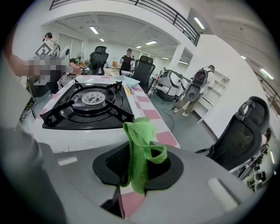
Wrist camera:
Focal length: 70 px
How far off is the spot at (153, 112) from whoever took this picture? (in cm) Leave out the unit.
34
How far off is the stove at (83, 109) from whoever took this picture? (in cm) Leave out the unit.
12
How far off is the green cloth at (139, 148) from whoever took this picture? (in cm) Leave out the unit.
7
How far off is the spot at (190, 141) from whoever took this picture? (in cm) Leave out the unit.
122
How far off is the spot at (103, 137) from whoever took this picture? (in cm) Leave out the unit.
10
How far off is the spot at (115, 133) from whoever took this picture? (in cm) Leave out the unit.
11
